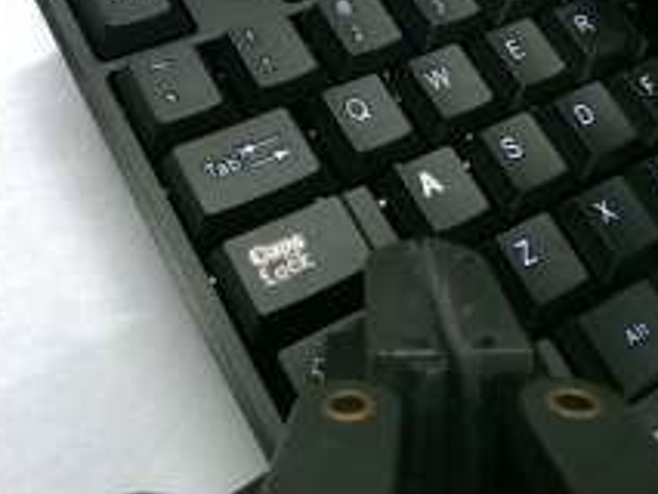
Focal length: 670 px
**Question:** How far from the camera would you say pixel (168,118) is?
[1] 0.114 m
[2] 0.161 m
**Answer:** [1] 0.114 m

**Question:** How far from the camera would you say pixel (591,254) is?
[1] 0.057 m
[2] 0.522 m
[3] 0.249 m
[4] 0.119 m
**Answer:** [4] 0.119 m

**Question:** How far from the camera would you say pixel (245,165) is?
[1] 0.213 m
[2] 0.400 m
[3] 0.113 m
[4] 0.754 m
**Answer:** [3] 0.113 m

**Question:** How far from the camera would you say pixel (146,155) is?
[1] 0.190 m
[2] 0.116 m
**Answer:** [2] 0.116 m

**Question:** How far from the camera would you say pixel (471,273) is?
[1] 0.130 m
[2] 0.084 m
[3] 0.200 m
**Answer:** [2] 0.084 m

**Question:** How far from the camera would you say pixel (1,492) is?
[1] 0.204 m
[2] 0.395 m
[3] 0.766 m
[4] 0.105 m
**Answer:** [4] 0.105 m

